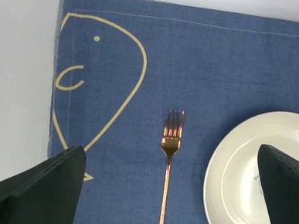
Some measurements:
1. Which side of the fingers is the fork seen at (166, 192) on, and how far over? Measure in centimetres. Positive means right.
-0.4
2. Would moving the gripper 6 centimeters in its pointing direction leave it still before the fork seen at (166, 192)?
yes
